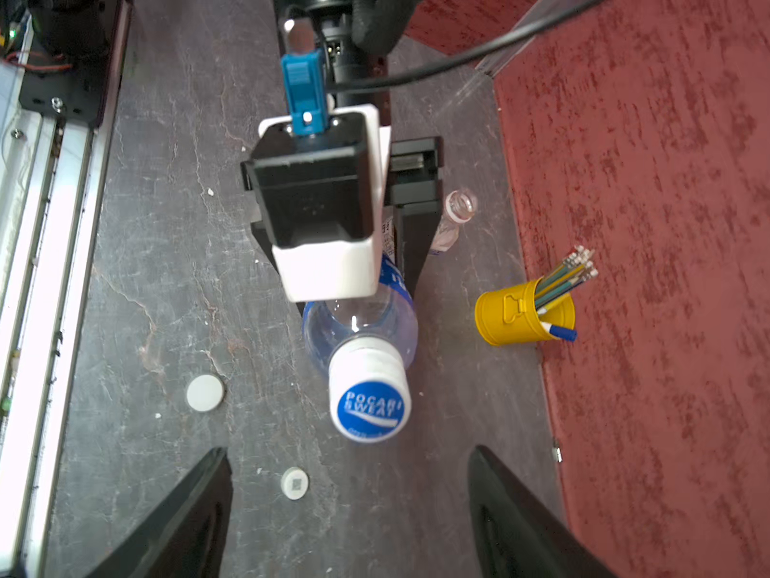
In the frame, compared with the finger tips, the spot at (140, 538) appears lower.
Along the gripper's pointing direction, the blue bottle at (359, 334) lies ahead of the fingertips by 0.054 meters.
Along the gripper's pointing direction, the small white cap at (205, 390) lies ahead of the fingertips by 0.209 meters.
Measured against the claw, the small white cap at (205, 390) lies left.
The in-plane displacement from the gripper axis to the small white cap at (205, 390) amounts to 0.159 meters left and 0.173 meters down.
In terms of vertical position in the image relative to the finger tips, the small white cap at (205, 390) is further up.
